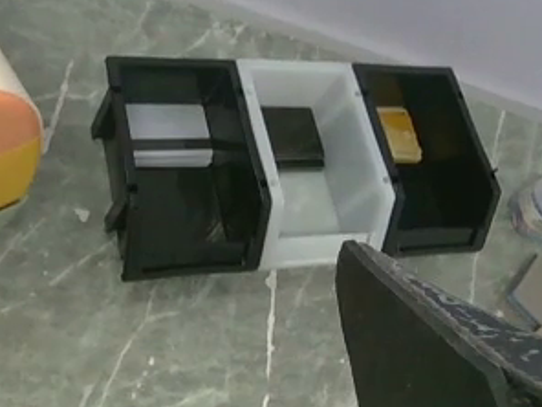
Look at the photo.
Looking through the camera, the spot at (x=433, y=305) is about 11.5 centimetres away.
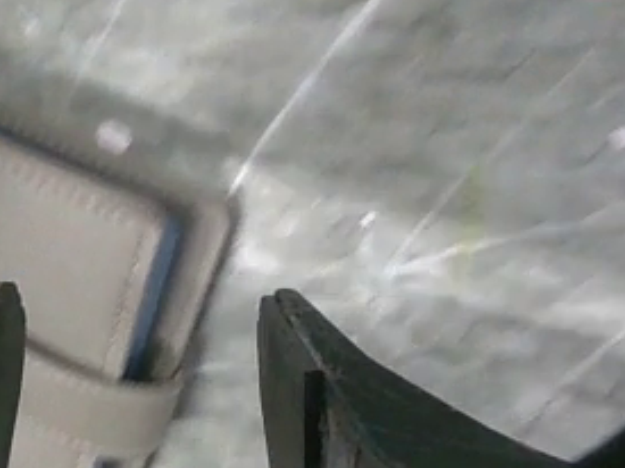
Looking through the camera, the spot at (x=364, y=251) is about 18.3 centimetres away.
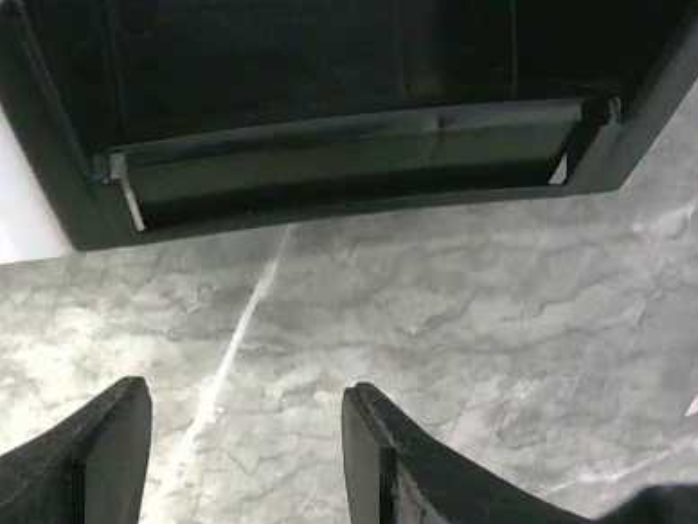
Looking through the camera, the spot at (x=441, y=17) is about 18.2 centimetres away.
